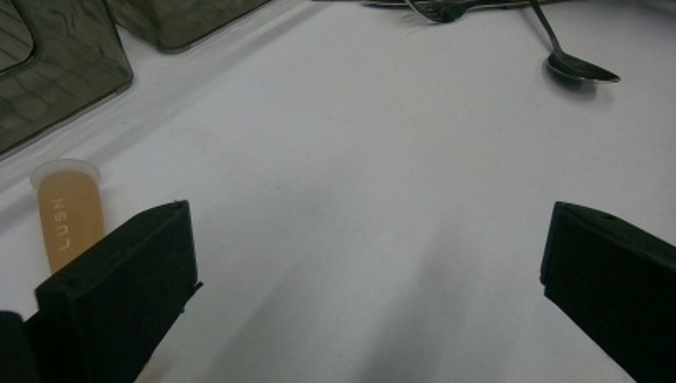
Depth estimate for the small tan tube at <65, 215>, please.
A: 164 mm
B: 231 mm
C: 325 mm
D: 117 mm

D: 117 mm

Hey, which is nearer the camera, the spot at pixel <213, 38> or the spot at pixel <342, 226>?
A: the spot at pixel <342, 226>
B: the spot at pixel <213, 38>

A: the spot at pixel <342, 226>

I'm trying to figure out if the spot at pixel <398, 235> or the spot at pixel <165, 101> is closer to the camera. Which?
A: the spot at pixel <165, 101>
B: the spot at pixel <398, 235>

B: the spot at pixel <398, 235>

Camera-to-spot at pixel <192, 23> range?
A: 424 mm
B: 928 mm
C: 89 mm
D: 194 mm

D: 194 mm

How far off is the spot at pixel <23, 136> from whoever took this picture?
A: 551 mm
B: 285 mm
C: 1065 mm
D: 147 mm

D: 147 mm

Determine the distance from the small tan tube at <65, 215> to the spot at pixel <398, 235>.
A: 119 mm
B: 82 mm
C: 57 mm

A: 119 mm

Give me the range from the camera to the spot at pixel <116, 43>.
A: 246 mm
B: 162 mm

B: 162 mm

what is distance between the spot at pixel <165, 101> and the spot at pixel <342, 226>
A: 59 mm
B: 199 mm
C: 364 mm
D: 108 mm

D: 108 mm

